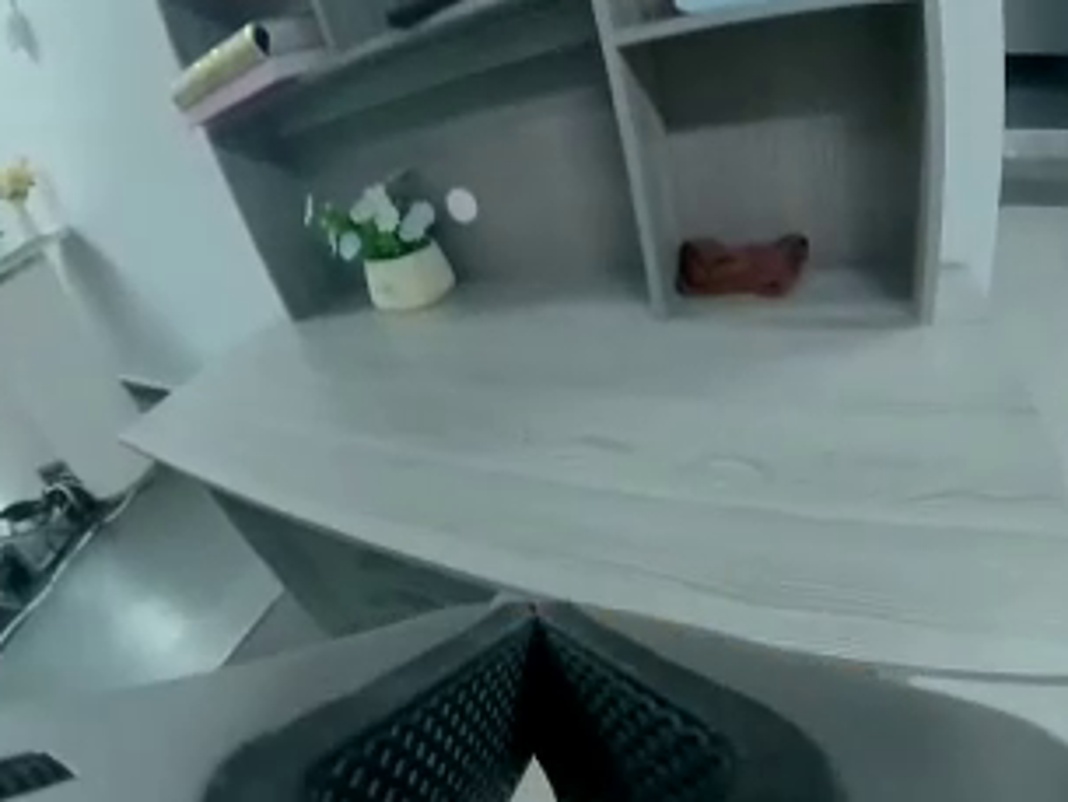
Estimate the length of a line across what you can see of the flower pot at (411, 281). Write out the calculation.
Actual size ≈ 11.9 cm
Opposite edges: (369, 291), (449, 267)
Size in pixels = √((449 − 369)² + (291 − 267)²) = 84 px
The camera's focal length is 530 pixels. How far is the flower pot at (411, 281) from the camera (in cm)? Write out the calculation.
Distance from the camera = focal length × actual size ÷ size in pixels = 530 × 11.9 ÷ 84 = 75.1 cm
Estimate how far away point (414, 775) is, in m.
0.067
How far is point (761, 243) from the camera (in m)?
0.547
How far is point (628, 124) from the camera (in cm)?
43.4
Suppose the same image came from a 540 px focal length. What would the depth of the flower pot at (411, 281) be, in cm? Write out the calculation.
Distance from the camera = focal length × actual size ÷ size in pixels = 540 × 11.9 ÷ 84 = 76.5 cm
